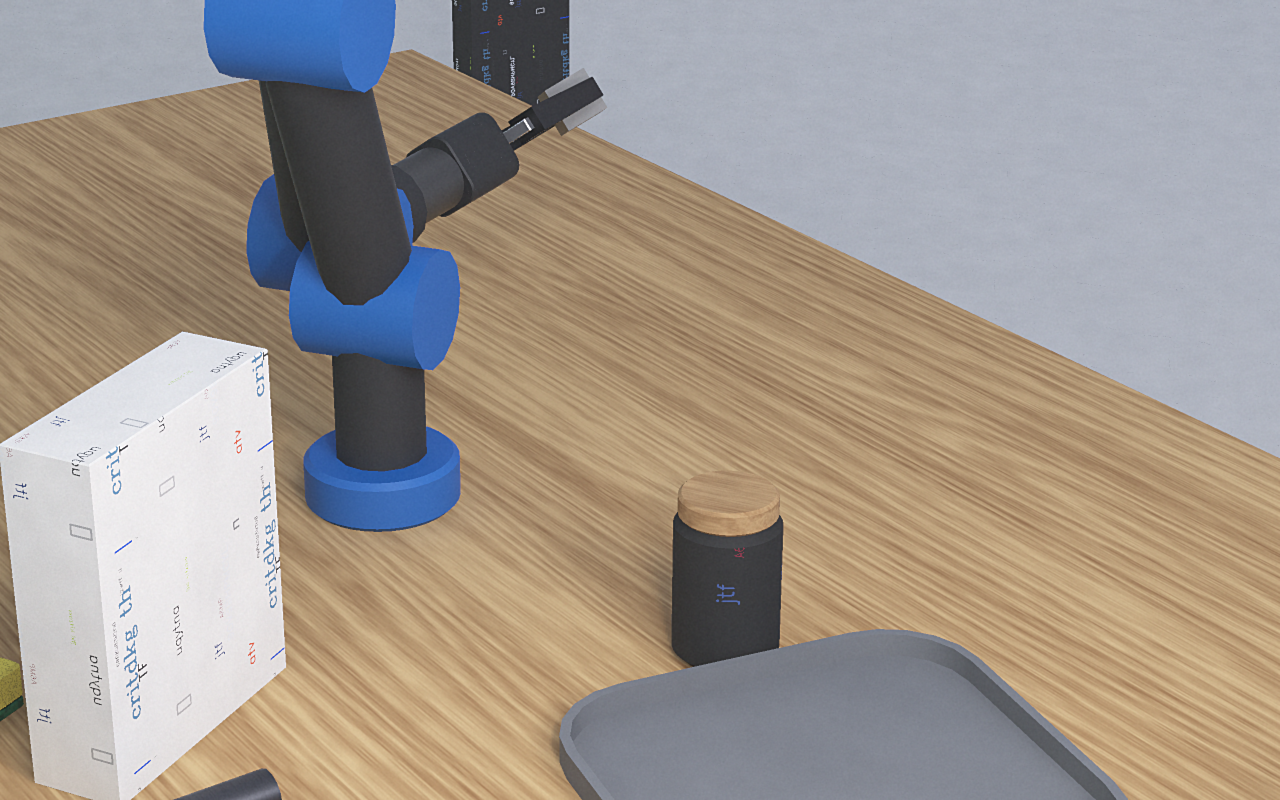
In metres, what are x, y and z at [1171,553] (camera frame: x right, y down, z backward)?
(0.340, 0.098, -1.641)

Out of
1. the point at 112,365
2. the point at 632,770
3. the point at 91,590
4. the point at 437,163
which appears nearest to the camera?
the point at 91,590

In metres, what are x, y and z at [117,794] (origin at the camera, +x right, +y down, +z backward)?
(-0.278, 0.210, -1.366)

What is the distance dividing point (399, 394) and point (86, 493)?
377 mm

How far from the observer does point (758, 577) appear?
1.472 meters

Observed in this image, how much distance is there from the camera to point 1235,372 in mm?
3494

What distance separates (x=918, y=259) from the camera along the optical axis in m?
3.868

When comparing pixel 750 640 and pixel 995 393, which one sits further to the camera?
pixel 995 393

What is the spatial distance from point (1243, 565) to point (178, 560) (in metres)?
0.678

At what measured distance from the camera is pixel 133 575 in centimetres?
133.9

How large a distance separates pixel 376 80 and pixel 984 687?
49.7cm

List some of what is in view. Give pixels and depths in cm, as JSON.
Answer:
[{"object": "jar", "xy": [726, 567], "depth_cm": 146.4}]

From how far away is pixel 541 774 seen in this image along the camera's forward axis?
140.2cm

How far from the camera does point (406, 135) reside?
2381mm

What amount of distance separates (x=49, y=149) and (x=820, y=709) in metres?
1.160

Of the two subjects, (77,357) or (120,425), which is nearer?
(120,425)

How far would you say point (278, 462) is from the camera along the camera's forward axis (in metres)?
1.753

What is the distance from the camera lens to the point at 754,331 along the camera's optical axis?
1.965 metres
